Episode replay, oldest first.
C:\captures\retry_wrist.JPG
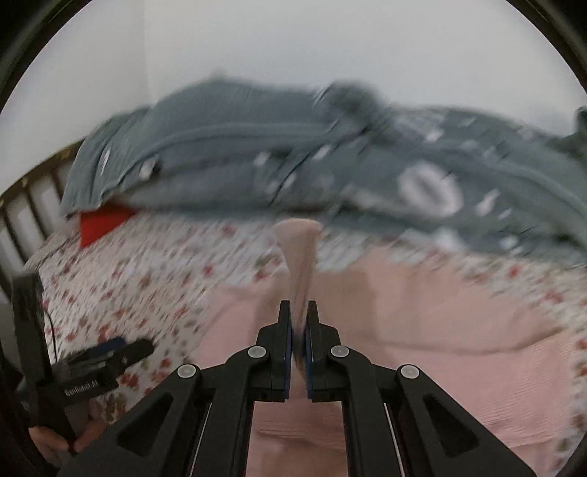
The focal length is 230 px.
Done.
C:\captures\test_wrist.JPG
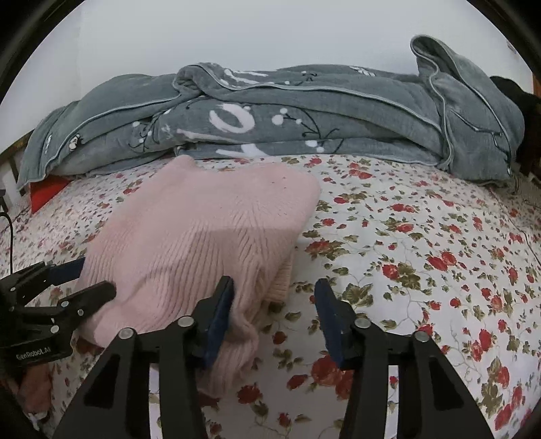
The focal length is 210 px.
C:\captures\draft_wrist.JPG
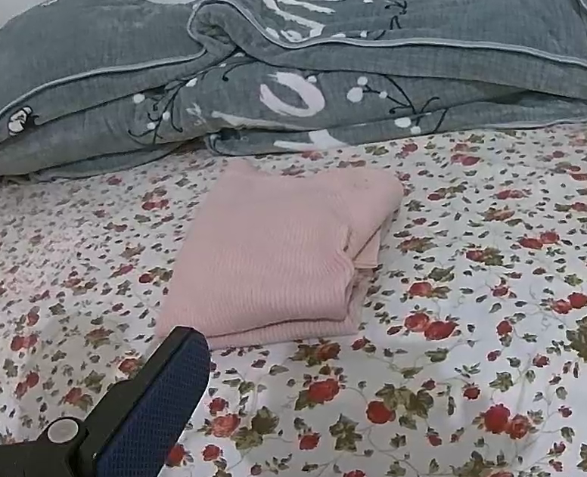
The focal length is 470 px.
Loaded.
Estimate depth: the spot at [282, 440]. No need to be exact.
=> About 0.30 m
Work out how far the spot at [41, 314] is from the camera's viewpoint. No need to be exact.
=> About 0.48 m
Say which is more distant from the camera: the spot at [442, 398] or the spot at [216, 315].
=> The spot at [216, 315]
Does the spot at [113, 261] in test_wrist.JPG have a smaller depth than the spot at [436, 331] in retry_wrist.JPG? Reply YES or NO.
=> YES
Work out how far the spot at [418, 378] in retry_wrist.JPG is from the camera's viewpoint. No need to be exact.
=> About 0.06 m
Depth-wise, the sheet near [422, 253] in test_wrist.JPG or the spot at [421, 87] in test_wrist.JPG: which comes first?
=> The sheet near [422, 253] in test_wrist.JPG
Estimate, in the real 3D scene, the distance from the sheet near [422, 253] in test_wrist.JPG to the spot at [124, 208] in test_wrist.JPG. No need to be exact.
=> About 0.30 m
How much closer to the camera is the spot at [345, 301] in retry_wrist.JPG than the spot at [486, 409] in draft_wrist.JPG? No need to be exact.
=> 0.04 m
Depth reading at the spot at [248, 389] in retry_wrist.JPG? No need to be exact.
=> About 0.06 m
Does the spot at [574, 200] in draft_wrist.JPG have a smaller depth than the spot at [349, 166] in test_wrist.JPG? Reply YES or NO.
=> NO
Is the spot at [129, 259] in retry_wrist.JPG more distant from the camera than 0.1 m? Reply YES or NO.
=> YES
